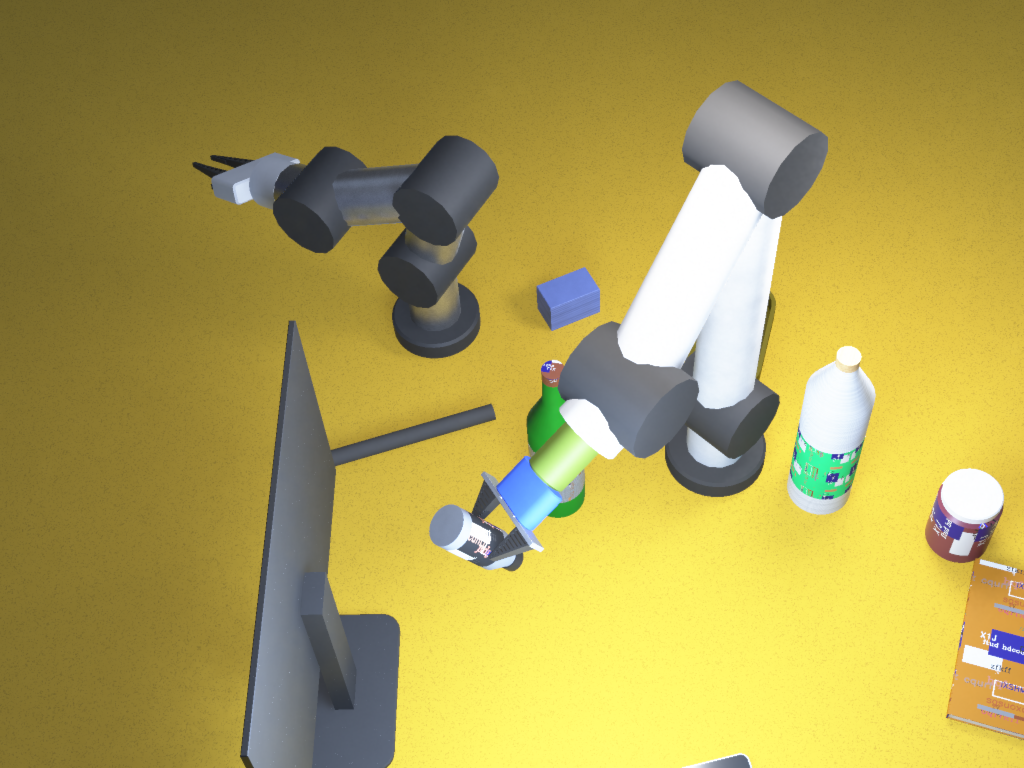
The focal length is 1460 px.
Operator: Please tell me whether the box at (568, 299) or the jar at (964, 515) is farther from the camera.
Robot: box
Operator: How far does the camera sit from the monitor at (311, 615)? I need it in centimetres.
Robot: 168
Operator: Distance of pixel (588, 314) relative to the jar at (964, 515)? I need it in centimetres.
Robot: 66
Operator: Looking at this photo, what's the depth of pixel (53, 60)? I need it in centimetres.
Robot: 268
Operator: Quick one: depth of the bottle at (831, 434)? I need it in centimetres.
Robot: 188
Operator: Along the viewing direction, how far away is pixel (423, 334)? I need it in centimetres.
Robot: 222
